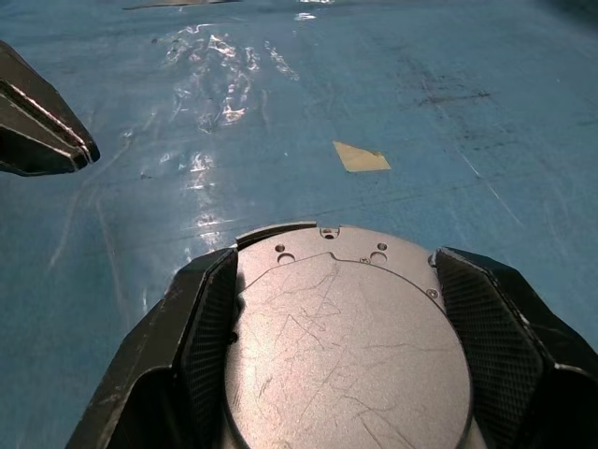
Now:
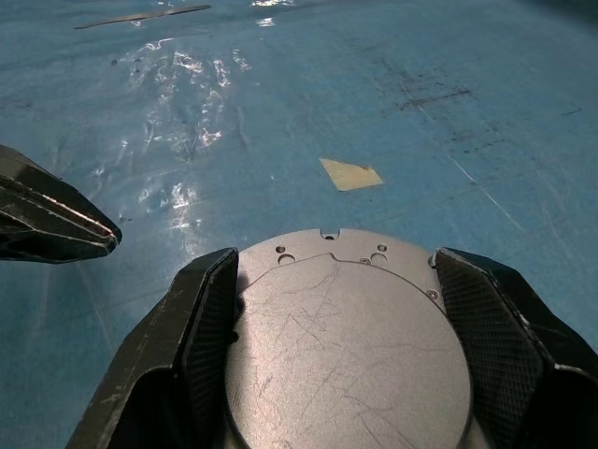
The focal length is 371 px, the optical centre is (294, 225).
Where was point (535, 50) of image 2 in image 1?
[564, 62]
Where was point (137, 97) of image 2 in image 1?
[171, 73]
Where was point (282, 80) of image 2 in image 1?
[308, 70]
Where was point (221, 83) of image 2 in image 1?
[250, 68]
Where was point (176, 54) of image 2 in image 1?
[211, 39]
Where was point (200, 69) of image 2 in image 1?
[232, 54]
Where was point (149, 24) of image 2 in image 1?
[191, 10]
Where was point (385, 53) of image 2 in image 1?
[411, 54]
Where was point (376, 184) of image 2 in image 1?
[383, 169]
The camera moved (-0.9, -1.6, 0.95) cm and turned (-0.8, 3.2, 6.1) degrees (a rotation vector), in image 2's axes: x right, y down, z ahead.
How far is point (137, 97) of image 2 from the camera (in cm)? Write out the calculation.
Match in image 1: (171, 73)
Lens distortion: small
With the camera's turn undone = (171, 73) rotated by (0.8, -3.2, -6.1) degrees = (130, 79)
Disparity in y = 79 − 97 = -18 px
Pixels from centre = 79 − 225 = -146 px
Depth = (focal length × move down − pixels from centre × move ahead) ÷ disparity = (371 × (-1.6) − (-146) × 0.95) ÷ (-18) = (-593.6 − (-138.7)) ÷ (-18) = -454.9 ÷ (-18) = 25.3 cm
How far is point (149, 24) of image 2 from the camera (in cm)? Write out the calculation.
Match in image 1: (191, 10)
Lens distortion: small
With the camera's turn undone = (191, 10) rotated by (0.8, -3.2, -6.1) degrees = (144, 12)
Disparity in y = 12 − 24 = -12 px
Pixels from centre = 12 − 225 = -213 px
Depth = (focal length × move down − pixels from centre × move ahead) ÷ disparity = (371 × (-1.6) − (-213) × 0.95) ÷ (-12) = (-593.6 − (-202.35)) ÷ (-12) = -391.25 ÷ (-12) = 32.6 cm
